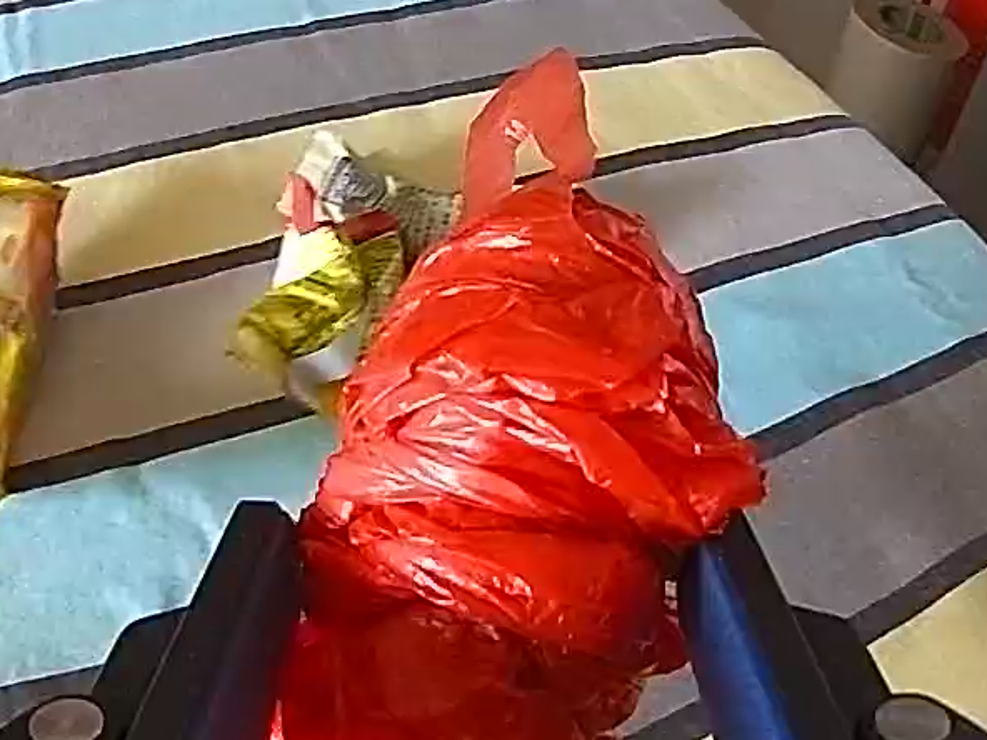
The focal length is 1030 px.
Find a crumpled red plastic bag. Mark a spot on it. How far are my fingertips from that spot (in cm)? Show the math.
Where the fingertips would meet: pixel (492, 526), depth ≈ 13.1 cm
Crumpled red plastic bag: pixel (506, 560), depth ≈ 9.9 cm
Forward = object depth - fingertip depth = 9.9 - 13.1 = -3.2 cm
Right of the fingertips ≈ 0.1 cm
Down from the fingertips ≈ -0.5 cm
Distance = √(forward² + right² + down²) = √((-3.2)² + 0.1² + (-0.5)²) = 3.2 cm
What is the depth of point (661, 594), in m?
0.105
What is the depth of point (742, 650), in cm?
8.9
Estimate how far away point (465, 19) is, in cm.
36.0
